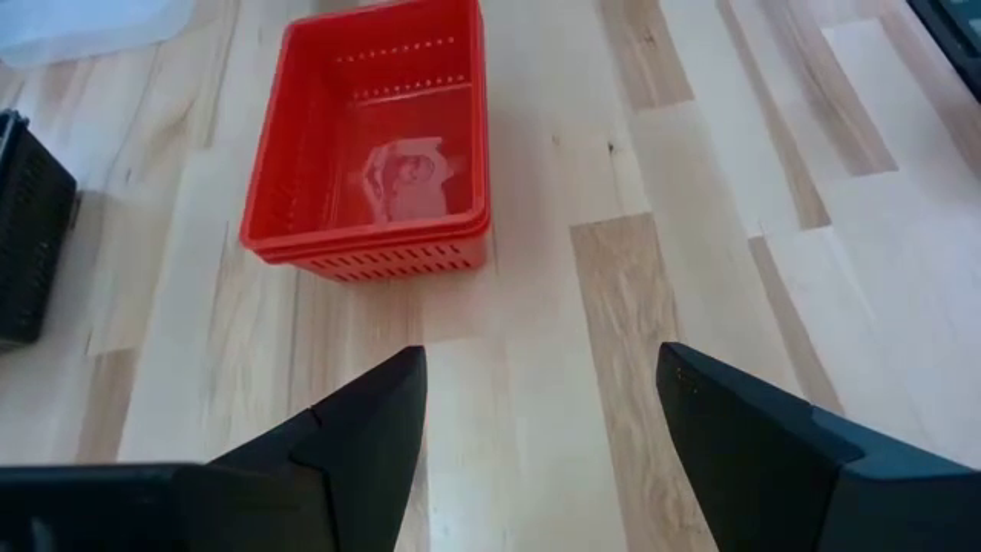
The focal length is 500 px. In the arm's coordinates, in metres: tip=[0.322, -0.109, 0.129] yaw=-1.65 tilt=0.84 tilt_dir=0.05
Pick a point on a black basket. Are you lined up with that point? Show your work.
Black basket: at (39, 186)
Spot straight below the gripper: (563, 460)
Error right in the image ≈ -0.332 m
Error up in the image ≈ 0.174 m
Image right, in the arm's axes = (cos(yaw), sin(yaw)) = (cos(-1.65), sin(-1.65)) = (-0.079, -0.997)
Image up, in the arm's axes = (-sin(yaw), cos(yaw)) = (0.997, -0.079)
Move = error right × image right + error up × image up = -0.332 × (-0.079, -0.997) + 0.174 × (0.997, -0.079) = (0.200, 0.317) m
Goal = tip + move = (0.322, -0.109) + (0.200, 0.317) = (0.522, 0.208) m
Length of the move = √(0.200² + 0.317²) = 0.375 m
Lined up (within 0.02 m)? 0.375 ≥ 0.02, so no
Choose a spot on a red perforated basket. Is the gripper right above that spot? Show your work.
Red perforated basket: at (370, 201)
Spot straight below the gripper: (563, 460)
Error right in the image ≈ -0.106 m
Error up in the image ≈ 0.150 m
Image right, in the arm's axes = (cos(yaw), sin(yaw)) = (cos(-1.65), sin(-1.65)) = (-0.079, -0.997)
Image up, in the arm's axes = (-sin(yaw), cos(yaw)) = (0.997, -0.079)
Move = error right × image right + error up × image up = -0.106 × (-0.079, -0.997) + 0.150 × (0.997, -0.079) = (0.158, 0.094) m
Goal = tip + move = (0.322, -0.109) + (0.158, 0.094) = (0.480, -0.015) m
Length of the move = √(0.158² + 0.094²) = 0.184 m
Lined up (within 0.02 m)? 0.184 ≥ 0.02, so no
